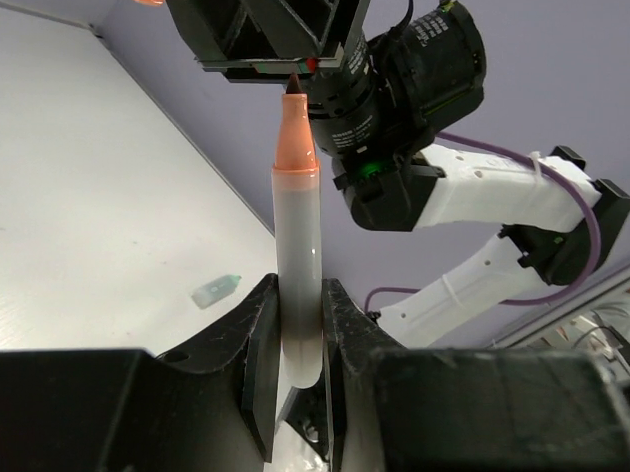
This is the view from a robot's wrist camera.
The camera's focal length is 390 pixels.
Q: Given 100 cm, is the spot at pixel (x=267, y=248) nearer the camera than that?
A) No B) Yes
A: B)
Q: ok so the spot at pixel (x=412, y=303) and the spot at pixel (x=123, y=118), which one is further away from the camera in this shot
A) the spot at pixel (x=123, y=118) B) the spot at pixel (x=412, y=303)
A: A)
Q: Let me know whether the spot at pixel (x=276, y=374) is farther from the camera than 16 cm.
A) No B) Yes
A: A)
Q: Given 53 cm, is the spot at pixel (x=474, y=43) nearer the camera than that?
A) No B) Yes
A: B)
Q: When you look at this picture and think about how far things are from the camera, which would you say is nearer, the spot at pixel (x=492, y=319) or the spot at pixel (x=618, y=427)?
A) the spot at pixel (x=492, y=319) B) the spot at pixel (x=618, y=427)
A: B)
